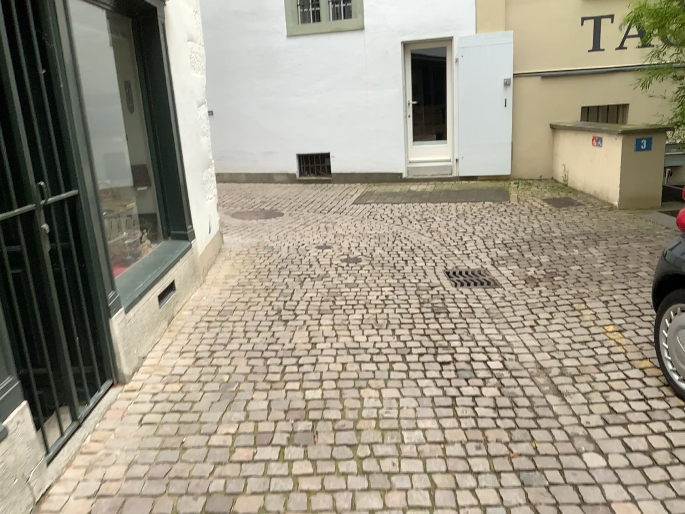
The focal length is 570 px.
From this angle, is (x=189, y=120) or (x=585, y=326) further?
(x=189, y=120)

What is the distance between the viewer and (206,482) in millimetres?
2287

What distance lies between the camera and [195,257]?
475cm

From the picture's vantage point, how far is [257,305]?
435 cm

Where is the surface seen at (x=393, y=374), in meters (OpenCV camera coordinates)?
(0.31, 0.65, 3.16)

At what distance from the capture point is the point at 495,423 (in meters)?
2.65

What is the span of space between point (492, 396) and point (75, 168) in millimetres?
2376

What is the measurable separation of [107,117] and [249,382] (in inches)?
102

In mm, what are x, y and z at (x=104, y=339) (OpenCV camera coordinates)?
(-1236, 440, 3041)

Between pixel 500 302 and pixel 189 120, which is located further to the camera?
pixel 189 120

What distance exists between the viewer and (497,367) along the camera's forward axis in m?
3.22

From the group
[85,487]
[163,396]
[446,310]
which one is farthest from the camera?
[446,310]

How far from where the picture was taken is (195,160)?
4820mm

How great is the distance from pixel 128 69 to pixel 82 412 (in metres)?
2.77

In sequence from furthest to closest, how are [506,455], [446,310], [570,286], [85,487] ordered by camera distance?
[570,286], [446,310], [506,455], [85,487]

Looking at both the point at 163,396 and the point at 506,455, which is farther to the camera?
the point at 163,396

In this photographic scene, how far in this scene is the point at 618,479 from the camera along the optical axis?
2246mm

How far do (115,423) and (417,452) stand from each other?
1429 millimetres

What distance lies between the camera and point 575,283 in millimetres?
4543

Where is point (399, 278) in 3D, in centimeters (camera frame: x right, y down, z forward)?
(53, 18, 490)

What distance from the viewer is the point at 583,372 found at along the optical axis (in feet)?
10.1

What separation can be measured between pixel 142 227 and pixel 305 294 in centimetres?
146

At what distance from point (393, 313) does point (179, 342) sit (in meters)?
1.49
